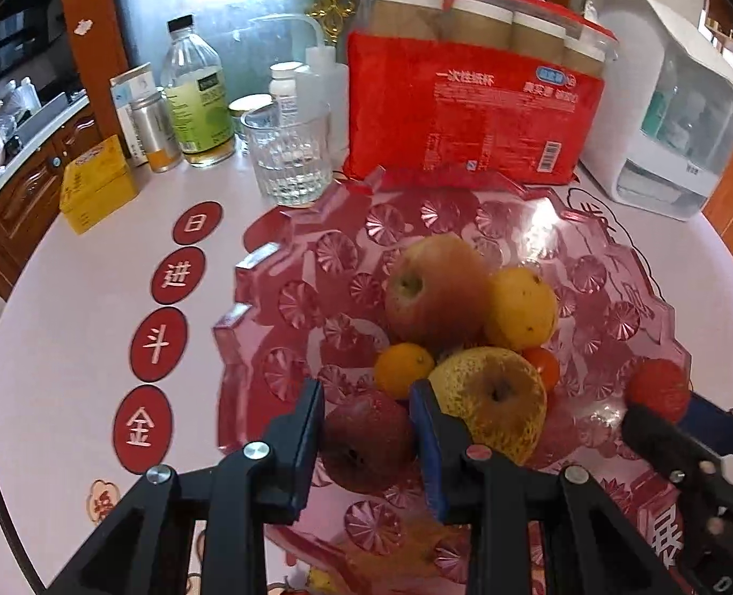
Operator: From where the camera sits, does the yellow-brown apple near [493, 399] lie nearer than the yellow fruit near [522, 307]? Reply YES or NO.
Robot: YES.
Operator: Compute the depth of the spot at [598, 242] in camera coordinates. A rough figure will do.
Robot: 20 cm, roughly.
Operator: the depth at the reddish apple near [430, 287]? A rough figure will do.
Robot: The reddish apple near [430, 287] sits about 17 cm away.
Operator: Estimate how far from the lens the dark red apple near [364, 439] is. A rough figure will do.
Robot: I'd say 9 cm.
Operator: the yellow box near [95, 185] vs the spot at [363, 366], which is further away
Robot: The yellow box near [95, 185] is further away.
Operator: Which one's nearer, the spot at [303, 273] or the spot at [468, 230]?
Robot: The spot at [303, 273] is nearer the lens.
